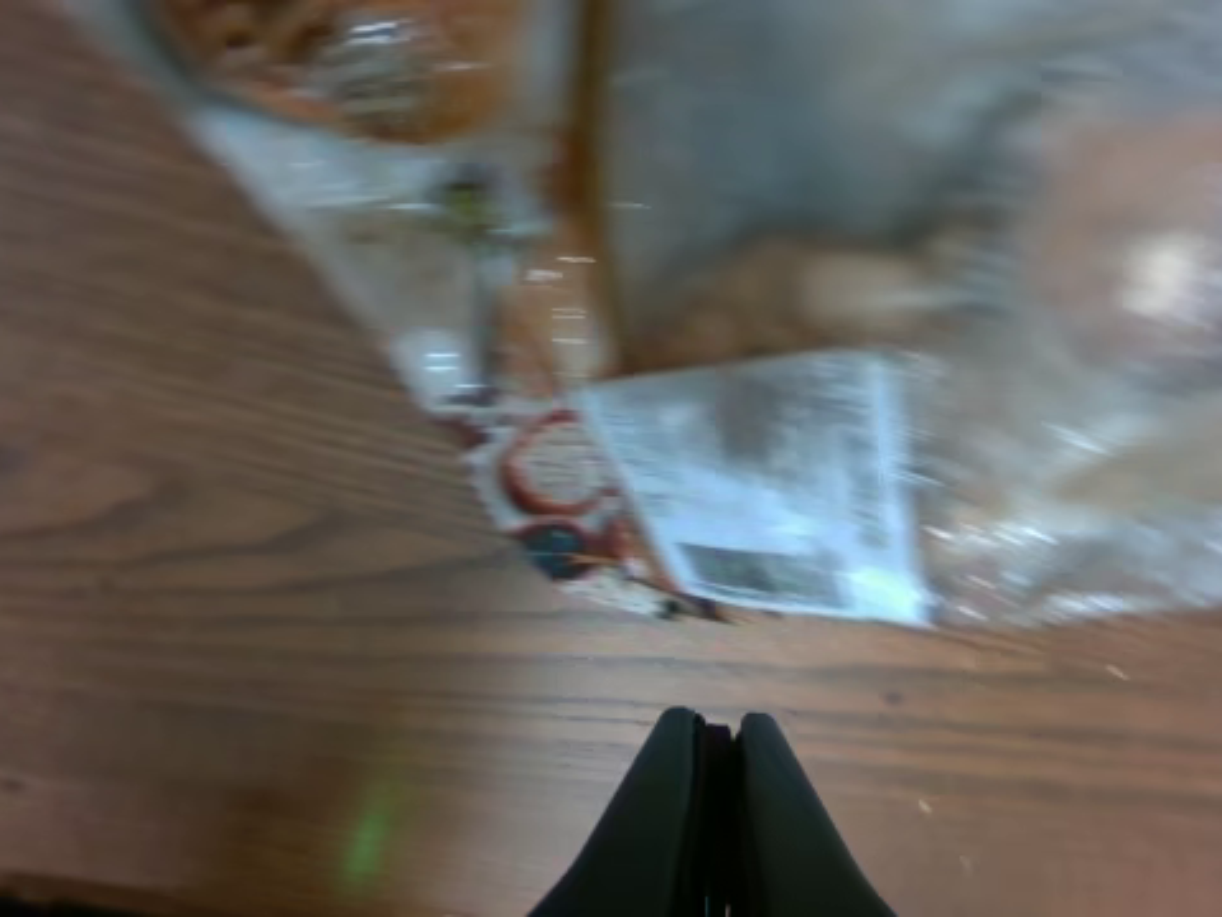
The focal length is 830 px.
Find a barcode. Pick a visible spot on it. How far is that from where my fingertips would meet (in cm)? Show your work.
Where the fingertips would meet: pixel (711, 754), depth ≈ 9.5 cm
Barcode: pixel (742, 574), depth ≈ 12.4 cm
Ahead = object depth - fingertip depth = 12.4 - 9.5 = 2.9 cm
Right of the fingertips ≈ 0.4 cm
Down from the fingertips ≈ -1.7 cm
Straight-line distance = √(ahead² + right² + down²) = √(2.9² + 0.4² + (-1.7)²) = 3.4 cm
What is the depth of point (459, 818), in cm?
22.4
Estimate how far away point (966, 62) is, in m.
0.087
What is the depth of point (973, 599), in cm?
12.2
